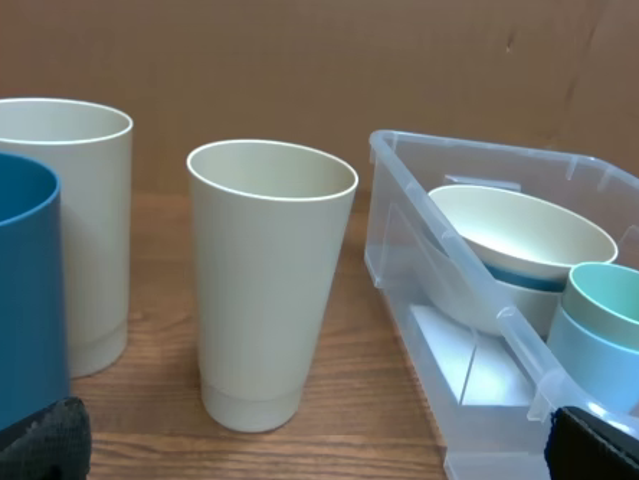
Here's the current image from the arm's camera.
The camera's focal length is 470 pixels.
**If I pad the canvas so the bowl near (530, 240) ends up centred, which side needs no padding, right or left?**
Left.

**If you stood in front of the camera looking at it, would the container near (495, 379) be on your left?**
Yes.

